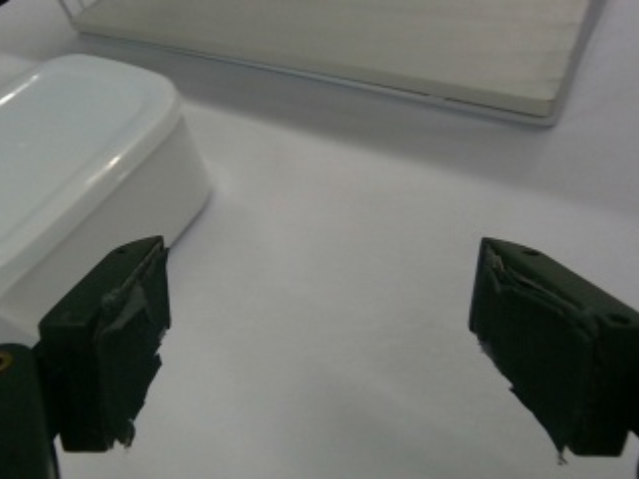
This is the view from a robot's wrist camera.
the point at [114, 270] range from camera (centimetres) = 8
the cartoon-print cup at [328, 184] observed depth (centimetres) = no cartoon-print cup in this image
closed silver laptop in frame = nope
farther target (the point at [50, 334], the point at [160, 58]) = point at [160, 58]
